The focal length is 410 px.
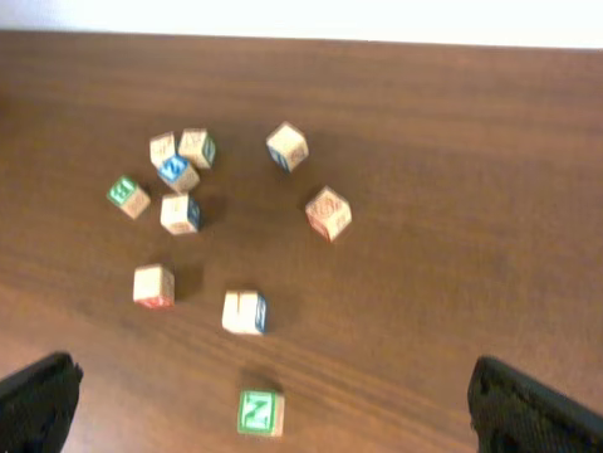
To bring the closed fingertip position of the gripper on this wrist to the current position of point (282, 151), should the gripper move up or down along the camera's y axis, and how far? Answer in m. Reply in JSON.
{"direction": "up", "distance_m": 0.113}

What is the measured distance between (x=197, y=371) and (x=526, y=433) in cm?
34.0

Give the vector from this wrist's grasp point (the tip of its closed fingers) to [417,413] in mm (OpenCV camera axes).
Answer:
(98, 112, 232)

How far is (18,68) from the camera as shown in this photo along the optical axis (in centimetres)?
67.1

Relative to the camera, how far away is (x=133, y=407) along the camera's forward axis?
37.0 cm

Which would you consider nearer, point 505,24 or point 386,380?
point 386,380

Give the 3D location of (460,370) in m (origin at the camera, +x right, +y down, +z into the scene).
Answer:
(0.126, 0.115, 0.334)

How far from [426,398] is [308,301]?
12.6 cm

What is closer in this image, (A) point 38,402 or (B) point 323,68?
(A) point 38,402

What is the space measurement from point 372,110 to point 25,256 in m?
0.453

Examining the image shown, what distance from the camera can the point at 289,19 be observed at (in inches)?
20.80

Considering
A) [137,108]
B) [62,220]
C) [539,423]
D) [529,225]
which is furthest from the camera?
[137,108]

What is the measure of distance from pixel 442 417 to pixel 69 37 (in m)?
0.787

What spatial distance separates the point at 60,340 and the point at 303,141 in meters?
0.334

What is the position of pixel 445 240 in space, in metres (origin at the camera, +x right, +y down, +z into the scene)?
(0.131, 0.013, 0.386)

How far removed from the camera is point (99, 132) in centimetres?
55.0

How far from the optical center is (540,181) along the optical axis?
39.3cm

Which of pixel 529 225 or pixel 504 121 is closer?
pixel 529 225

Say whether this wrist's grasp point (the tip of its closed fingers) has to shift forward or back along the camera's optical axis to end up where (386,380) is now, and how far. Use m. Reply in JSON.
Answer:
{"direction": "forward", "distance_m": 0.247}

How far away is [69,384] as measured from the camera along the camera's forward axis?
8.8 cm

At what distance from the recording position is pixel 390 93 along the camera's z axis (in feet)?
1.565

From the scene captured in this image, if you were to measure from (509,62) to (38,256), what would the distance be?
59.1 cm

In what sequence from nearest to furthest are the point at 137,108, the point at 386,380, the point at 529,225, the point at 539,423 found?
the point at 539,423
the point at 386,380
the point at 529,225
the point at 137,108

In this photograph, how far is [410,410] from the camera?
328 mm

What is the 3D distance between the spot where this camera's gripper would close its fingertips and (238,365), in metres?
0.294

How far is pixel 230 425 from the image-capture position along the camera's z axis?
0.347m

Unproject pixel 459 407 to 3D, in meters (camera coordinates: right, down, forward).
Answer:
(0.121, 0.140, 0.323)
